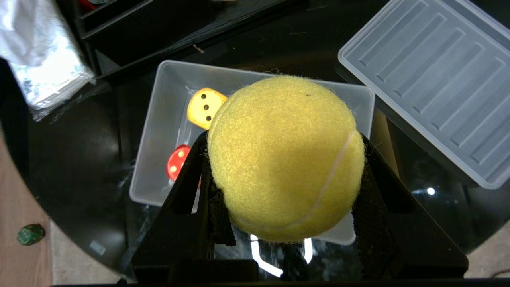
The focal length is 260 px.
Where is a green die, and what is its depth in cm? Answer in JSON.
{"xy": [30, 234], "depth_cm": 82.0}
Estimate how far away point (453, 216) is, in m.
0.337
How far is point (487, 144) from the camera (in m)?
0.341
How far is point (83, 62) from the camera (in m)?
0.414
